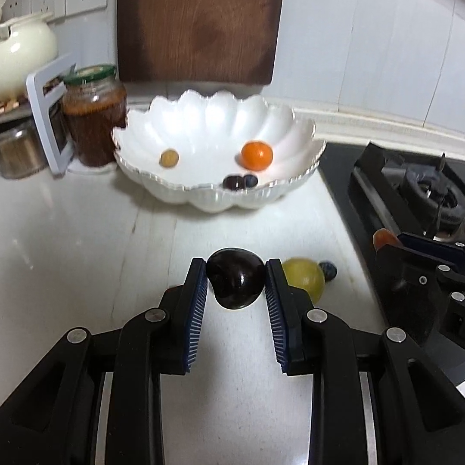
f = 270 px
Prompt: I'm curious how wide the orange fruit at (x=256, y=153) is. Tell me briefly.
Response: About 1.7 inches.

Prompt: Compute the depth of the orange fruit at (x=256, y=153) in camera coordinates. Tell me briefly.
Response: Depth: 14.0 inches.

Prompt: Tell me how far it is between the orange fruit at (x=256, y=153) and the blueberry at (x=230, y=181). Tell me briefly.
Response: 2.5 inches

